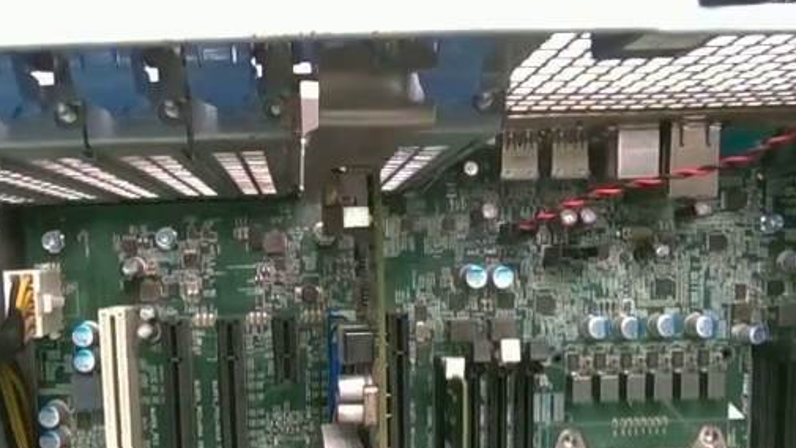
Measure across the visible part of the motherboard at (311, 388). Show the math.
True size ≈ 27.4 cm
Edge pixels: (39, 384), (751, 395)
Apparent size = √((751 - 39)² + (395 - 384)²) = 712 px
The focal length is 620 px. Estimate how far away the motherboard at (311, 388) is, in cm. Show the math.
Depth = focal length × true size / apparent size = 620 × 27.4 / 712 = 23.9 cm
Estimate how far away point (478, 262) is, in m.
0.233
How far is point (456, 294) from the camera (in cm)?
23.4
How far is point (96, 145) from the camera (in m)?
0.124
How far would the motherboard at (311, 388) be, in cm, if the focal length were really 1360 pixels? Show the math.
Depth = focal length × true size / apparent size = 1360 × 27.4 / 712 = 52.3 cm
